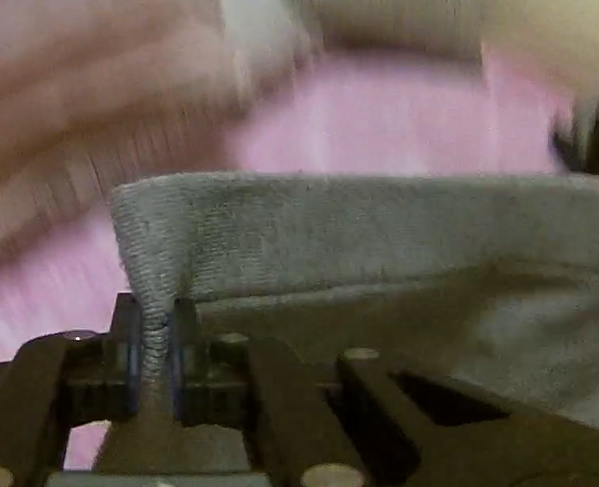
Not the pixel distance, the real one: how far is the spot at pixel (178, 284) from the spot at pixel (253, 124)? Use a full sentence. As the crow flies, the spot at pixel (178, 284) to the spot at pixel (253, 124) is 56.2 cm.
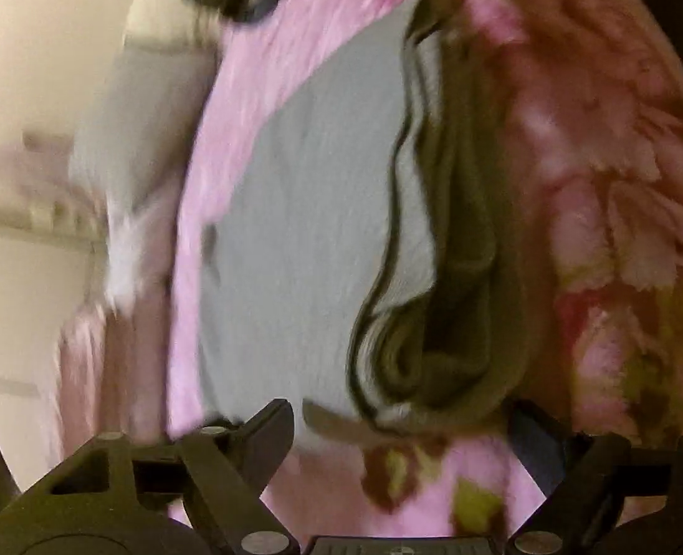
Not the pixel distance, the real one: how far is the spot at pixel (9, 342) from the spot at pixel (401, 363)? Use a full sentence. As the crow flies, the spot at pixel (9, 342) to the spot at pixel (401, 363) is 258.4 cm.
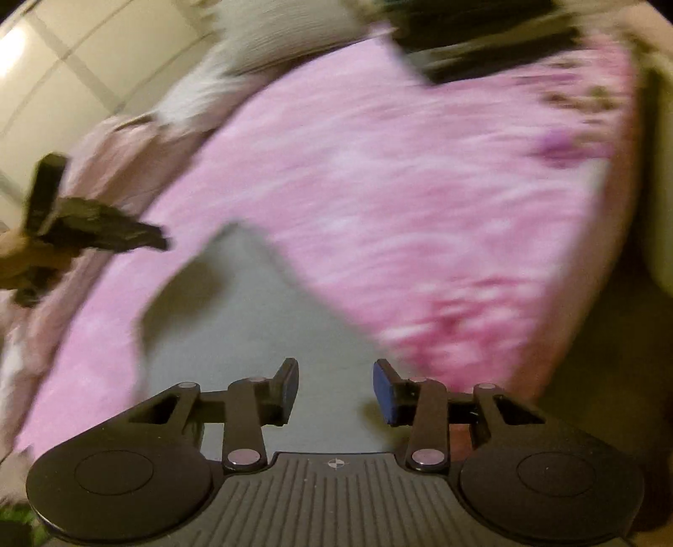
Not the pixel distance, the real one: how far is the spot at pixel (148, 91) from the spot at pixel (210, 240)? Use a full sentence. As the crow flies, the spot at pixel (148, 91) to the spot at pixel (210, 240) is 195.8 cm.
